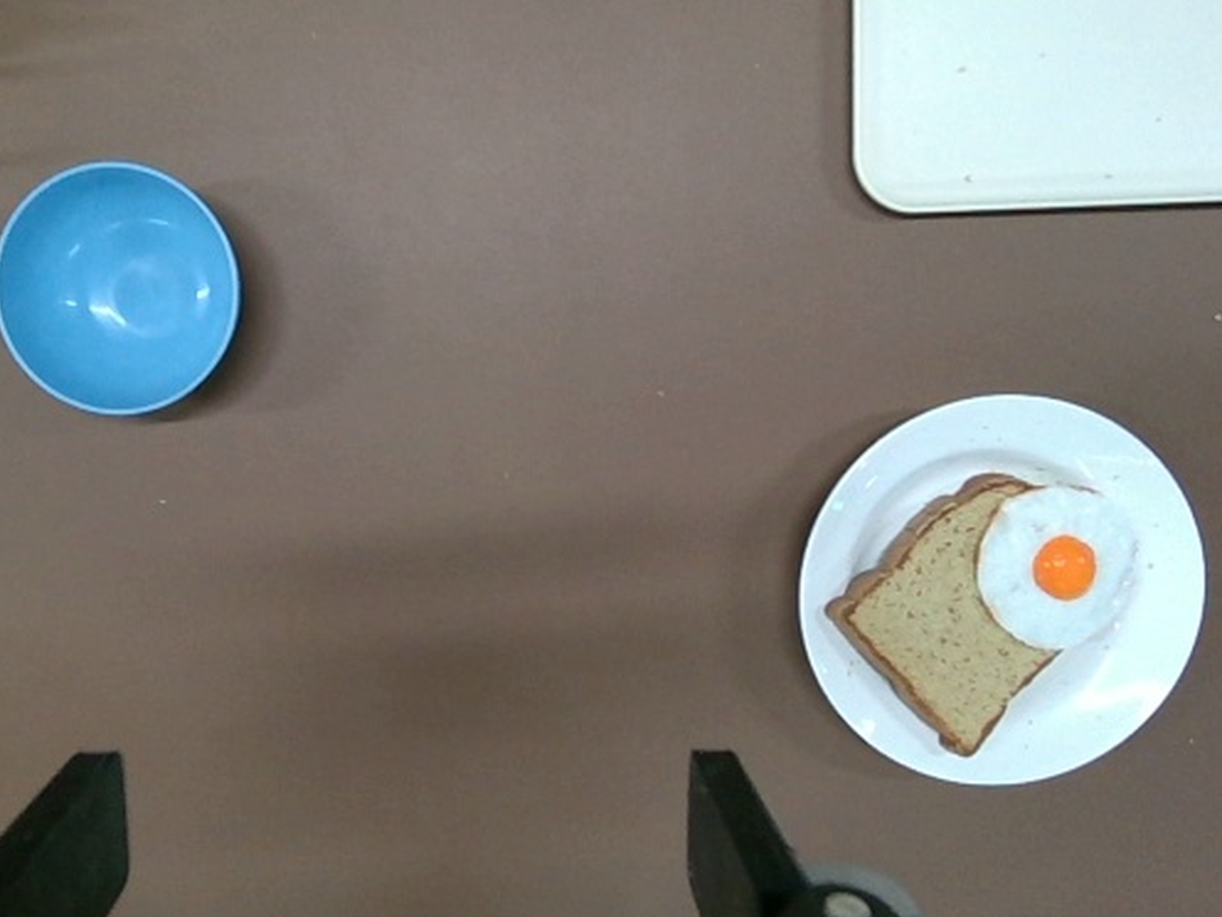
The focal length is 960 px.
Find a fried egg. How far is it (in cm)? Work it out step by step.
Pixel: (1058, 548)
Edge pixels: (1041, 647), (1067, 487)
Size in the image = sqrt((1067 - 1041)**2 + (647 - 487)**2) = 162 px
Actual size ~ 9.0 cm
Distance = focal length * actual size / size in the image = 960 * 9.0 / 162 = 53.3 cm
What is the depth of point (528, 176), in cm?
54.4
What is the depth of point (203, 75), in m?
0.545
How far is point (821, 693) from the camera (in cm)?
56.3
